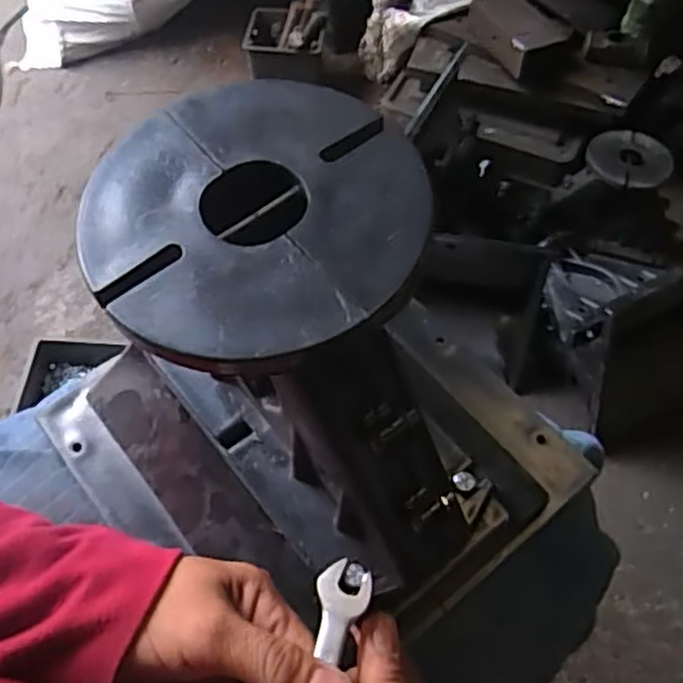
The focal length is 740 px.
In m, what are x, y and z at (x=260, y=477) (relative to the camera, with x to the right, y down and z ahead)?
(-0.039, 0.065, 0.353)

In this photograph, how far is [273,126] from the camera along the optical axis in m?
0.266

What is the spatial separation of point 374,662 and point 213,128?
0.226 m

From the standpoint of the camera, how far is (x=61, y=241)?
3.815ft

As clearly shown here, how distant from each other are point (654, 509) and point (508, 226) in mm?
427

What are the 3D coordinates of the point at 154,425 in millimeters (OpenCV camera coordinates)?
(-110, 49, 431)

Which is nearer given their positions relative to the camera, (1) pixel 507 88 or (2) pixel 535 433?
(2) pixel 535 433

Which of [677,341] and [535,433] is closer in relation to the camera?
[535,433]

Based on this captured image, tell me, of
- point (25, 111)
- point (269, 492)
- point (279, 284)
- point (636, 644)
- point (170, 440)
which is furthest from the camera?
point (25, 111)

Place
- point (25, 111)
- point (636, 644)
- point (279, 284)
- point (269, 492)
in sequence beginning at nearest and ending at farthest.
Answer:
point (279, 284) → point (269, 492) → point (636, 644) → point (25, 111)

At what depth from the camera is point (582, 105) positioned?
1.146 m

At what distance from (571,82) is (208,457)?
99.3cm

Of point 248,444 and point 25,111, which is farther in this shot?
point 25,111

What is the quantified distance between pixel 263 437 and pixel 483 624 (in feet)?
0.492

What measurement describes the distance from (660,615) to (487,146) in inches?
28.22

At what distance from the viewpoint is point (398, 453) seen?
28.4 centimetres

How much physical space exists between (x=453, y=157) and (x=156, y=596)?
823 mm

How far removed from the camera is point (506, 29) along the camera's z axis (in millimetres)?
1159

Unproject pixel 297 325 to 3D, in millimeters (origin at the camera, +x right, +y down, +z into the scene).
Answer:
(-13, -5, 223)

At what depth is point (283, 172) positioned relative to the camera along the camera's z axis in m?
0.258

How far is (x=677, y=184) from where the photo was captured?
48.51 inches

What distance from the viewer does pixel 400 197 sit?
0.809 feet

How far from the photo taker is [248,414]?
14.47 inches
